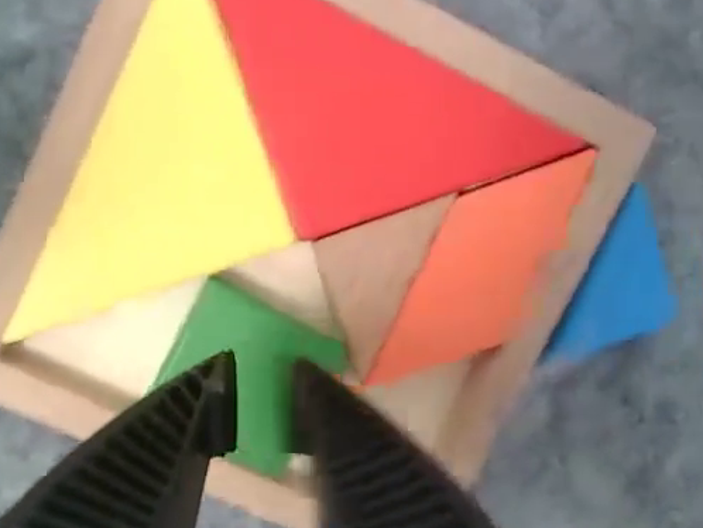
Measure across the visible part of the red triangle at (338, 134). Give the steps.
Physical span ~ 4.4 cm
Edges: (292, 220), (390, 39)
Span in the image = sqrt((390 - 292)**2 + (220 - 39)**2) = 206 px
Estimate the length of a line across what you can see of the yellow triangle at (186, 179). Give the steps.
Physical span ~ 4.5 cm
Edges: (93, 138), (288, 224)
Span in the image = sqrt((288 - 93)**2 + (224 - 138)**2) = 213 px
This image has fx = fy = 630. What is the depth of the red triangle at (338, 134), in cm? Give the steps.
Depth = focal length * physical span / span in the image = 630 * 4.4 / 206 = 13.5 cm
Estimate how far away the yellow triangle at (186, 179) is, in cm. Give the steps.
Depth = focal length * physical span / span in the image = 630 * 4.5 / 213 = 13.3 cm
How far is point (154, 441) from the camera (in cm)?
10.0
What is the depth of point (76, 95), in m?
0.135
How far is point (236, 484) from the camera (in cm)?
14.9
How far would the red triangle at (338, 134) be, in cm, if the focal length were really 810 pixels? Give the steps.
Depth = focal length * physical span / span in the image = 810 * 4.4 / 206 = 17.3 cm
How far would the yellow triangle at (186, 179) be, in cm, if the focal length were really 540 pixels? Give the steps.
Depth = focal length * physical span / span in the image = 540 * 4.5 / 213 = 11.4 cm
